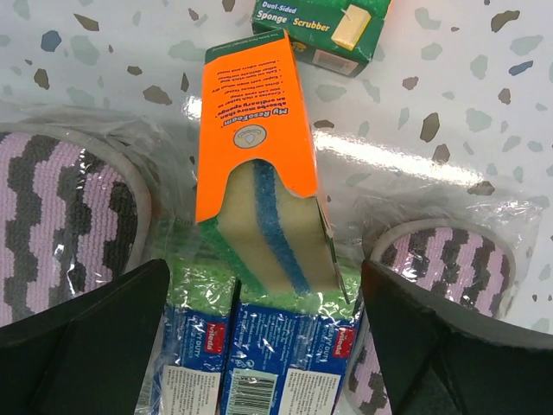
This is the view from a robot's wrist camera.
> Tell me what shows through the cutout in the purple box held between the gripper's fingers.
The box is orange; a sponge shows through.
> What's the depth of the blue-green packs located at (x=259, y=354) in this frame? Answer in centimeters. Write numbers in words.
twenty-one centimetres
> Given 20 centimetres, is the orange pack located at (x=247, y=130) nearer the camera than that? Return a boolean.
true
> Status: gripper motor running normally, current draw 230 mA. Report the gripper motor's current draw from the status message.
230 mA
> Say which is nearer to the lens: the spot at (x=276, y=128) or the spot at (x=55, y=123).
the spot at (x=276, y=128)
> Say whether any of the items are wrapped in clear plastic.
Yes, several are.
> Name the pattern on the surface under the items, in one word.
Speckled
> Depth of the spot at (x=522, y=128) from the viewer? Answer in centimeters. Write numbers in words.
twenty-four centimetres
